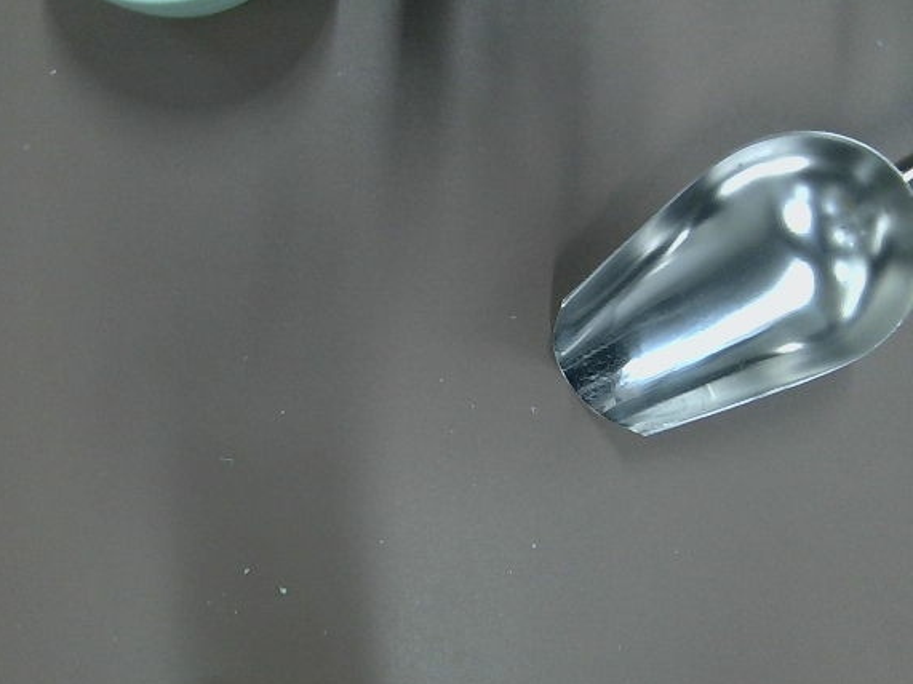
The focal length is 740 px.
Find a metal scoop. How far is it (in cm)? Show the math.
Pixel: (769, 275)
Edges: (700, 178), (784, 389)
Size in pixels = sqrt((784 - 700)**2 + (389 - 178)**2) = 227 px
Real size ~ 9.5 cm
Distance from the camera = focal length * real size / size in pixels = 740 * 9.5 / 227 = 31.0 cm
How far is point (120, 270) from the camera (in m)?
0.340
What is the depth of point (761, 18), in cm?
33.0
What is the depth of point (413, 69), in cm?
33.5
